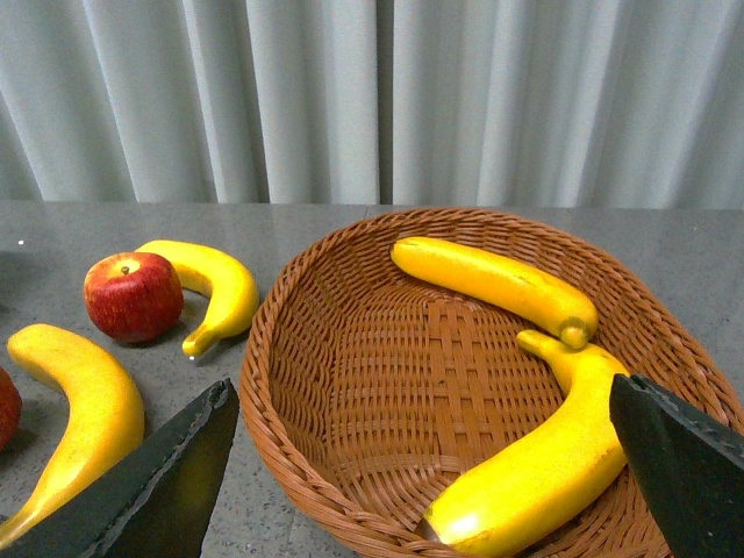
- point-to-point distance the curved basket banana at pixel (546,466)–the straighter basket banana at pixel (494,283): 0.18 m.
- the straighter basket banana at pixel (494,283) vs the curved basket banana at pixel (546,466) nearer: The curved basket banana.
- the straighter basket banana at pixel (494,283) aperture needed: 0.04 m.
